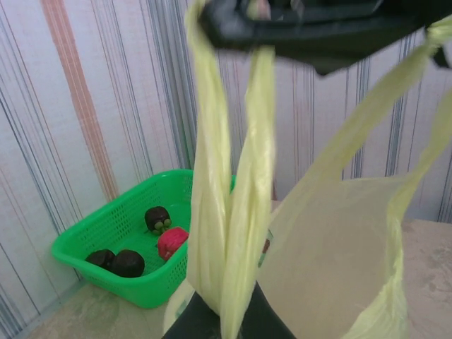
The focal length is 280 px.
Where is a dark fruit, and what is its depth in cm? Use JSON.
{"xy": [128, 265], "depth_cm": 49.6}
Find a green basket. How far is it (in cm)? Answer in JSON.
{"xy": [115, 227], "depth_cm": 62.3}
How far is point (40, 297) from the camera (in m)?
0.506
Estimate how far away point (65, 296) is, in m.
0.535
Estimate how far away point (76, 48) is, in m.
0.536
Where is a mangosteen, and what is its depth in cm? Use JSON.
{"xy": [157, 219], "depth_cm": 63.3}
